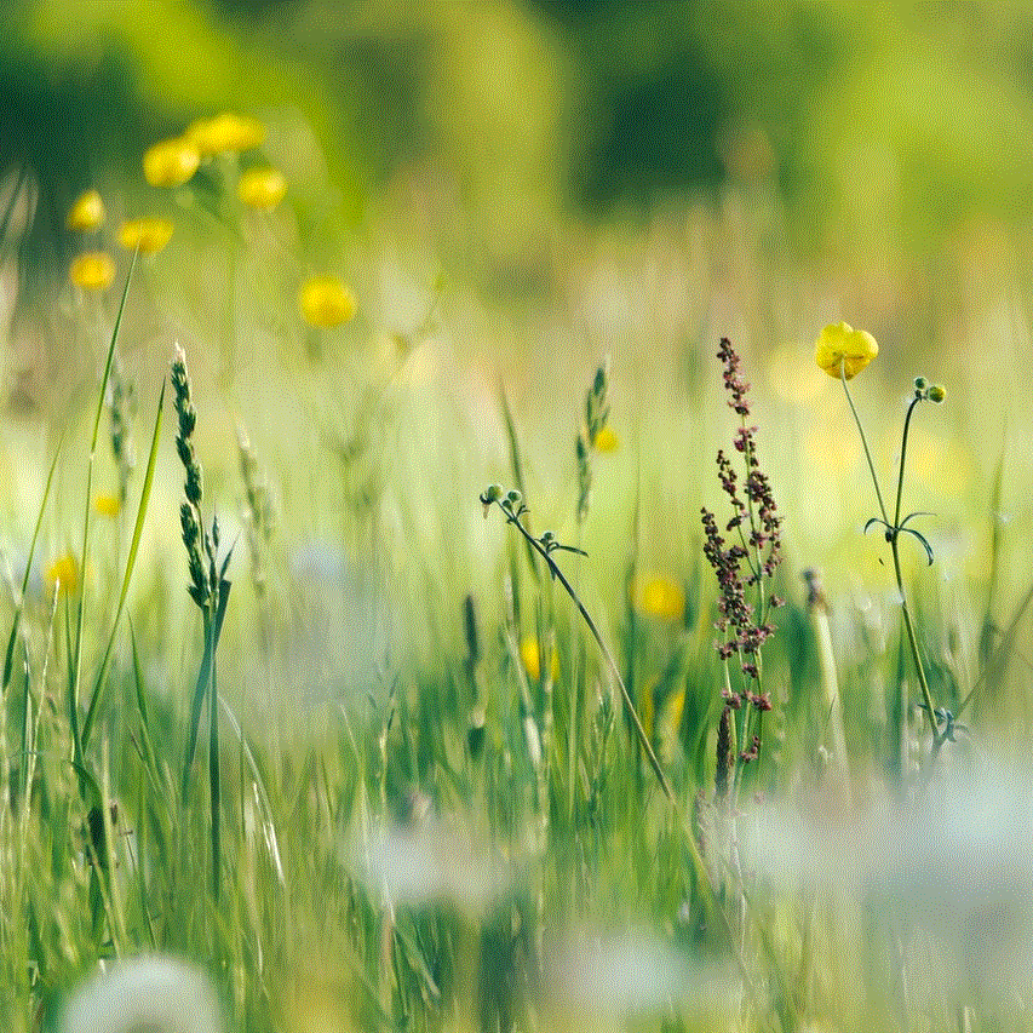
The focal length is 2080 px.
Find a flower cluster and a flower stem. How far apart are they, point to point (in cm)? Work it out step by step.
Flower cluster: pixel (749, 543), depth ≈ 87.1 cm
Flower stem: pixel (894, 550), depth ≈ 78.0 cm
Offset across the image ≈ 5.5 cm
Depth offset = 87.1 - 78.0 = 9.1 cm
Straight-line distance = sqrt(offset across the image^2 + depth offset^2) = sqrt(5.5^2 + 9.1^2) = 10.6 cm
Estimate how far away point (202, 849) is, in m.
0.87
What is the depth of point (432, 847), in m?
0.88
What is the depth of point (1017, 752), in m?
0.90
